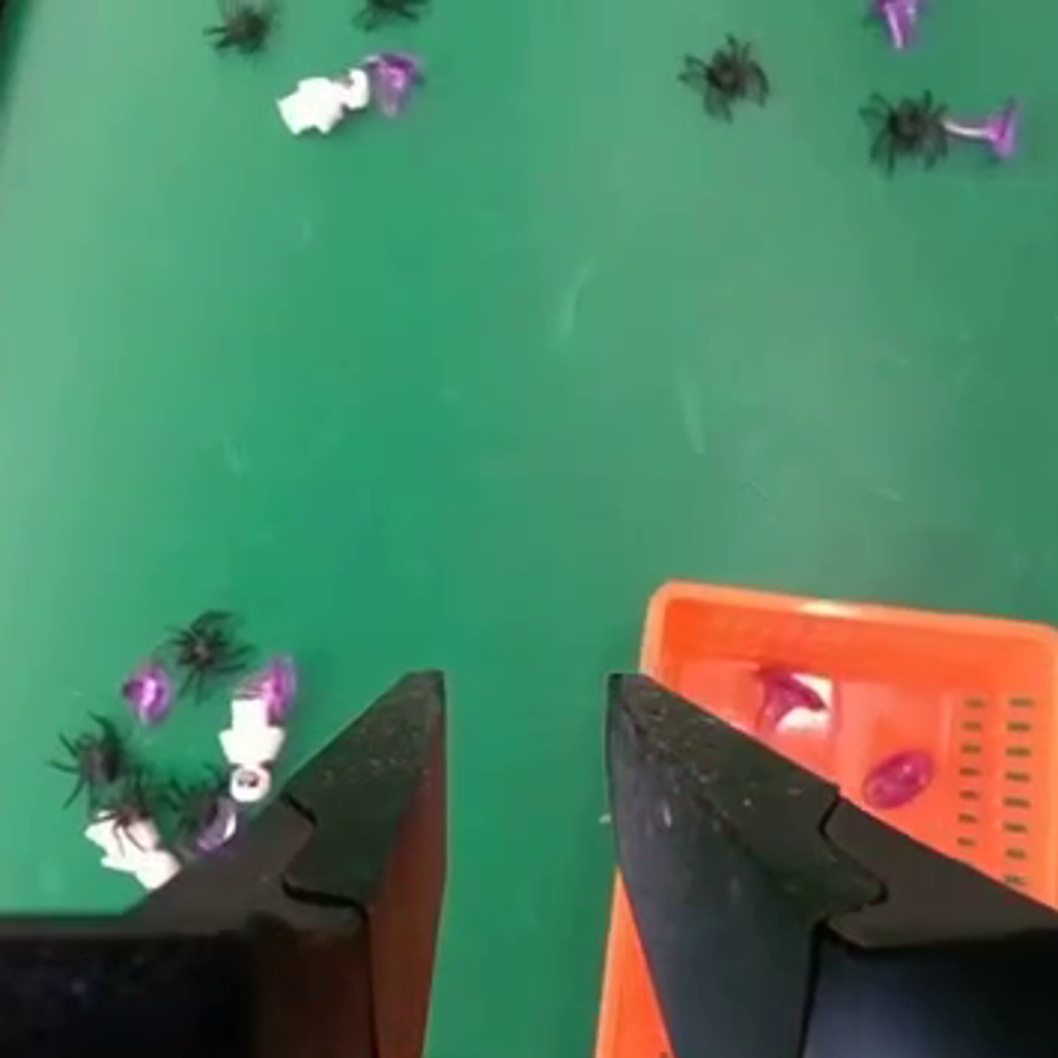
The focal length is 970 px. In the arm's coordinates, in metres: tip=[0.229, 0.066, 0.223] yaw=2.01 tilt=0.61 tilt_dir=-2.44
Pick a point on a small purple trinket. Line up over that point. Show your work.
Small purple trinket: pixel (898, 776)
Where the gripper would land: (593, 759)
Gap right in the picture ≈ 0.097 m
Gap up in the picture ≈ -0.007 m
Picture right, in the arm's axes = (cos(yaw), sin(yaw)) = (cos(2.01), sin(2.01)) = (-0.425, 0.905)
Picture up, in the arm's axes = (-sin(yaw), cos(yaw)) = (-0.905, -0.425)
Move = gap right × picture right + gap up × picture up = 0.097 × (-0.425, 0.905) + (-0.007) × (-0.905, -0.425) = (-0.035, 0.091) m
New position = tip + move = (0.229, 0.066) + (-0.035, 0.091) = (0.194, 0.157) m
Distance to move = √((-0.035)² + 0.091²) = 0.097 m
Lined up before moving (within 0.02 m)? 0.097 ≥ 0.02, so no
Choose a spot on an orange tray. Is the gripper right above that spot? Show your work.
Orange tray: pixel (940, 683)
Where the gripper would land: (593, 759)
Gap right in the picture ≈ 0.111 m
Gap up in the picture ≈ 0.022 m
Picture right, in the arm's axes = (cos(yaw), sin(yaw)) = (cos(2.01), sin(2.01)) = (-0.425, 0.905)
Picture up, in the arm's axes = (-sin(yaw), cos(yaw)) = (-0.905, -0.425)
Move = gap right × picture right + gap up × picture up = 0.111 × (-0.425, 0.905) + 0.022 × (-0.905, -0.425) = (-0.067, 0.091) m
New position = tip + move = (0.229, 0.066) + (-0.067, 0.091) = (0.162, 0.157) m
Distance to move = √((-0.067)² + 0.091²) = 0.113 m
Lined up (within 0.02 m)? 0.113 ≥ 0.02, so no
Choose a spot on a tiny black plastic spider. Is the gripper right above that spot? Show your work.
Tiny black plastic spider: pixel (725, 75)
Where the gripper would land: (593, 759)
Gap right in the picture ≈ 0.060 m
Gap up in the picture ≈ 0.253 m
Picture right, in the arm's axes = (cos(yaw), sin(yaw)) = (cos(2.01), sin(2.01)) = (-0.425, 0.905)
Picture up, in the arm's axes = (-sin(yaw), cos(yaw)) = (-0.905, -0.425)
Move = gap right × picture right + gap up × picture up = 0.060 × (-0.425, 0.905) + 0.253 × (-0.905, -0.425) = (-0.254, -0.053) m
New position = tip + move = (0.229, 0.066) + (-0.254, -0.053) = (-0.025, 0.013) m
Distance to move = √((-0.254)² + (-0.053)²) = 0.259 m
Lined up (within 0.02 m)? 0.259 ≥ 0.02, so no
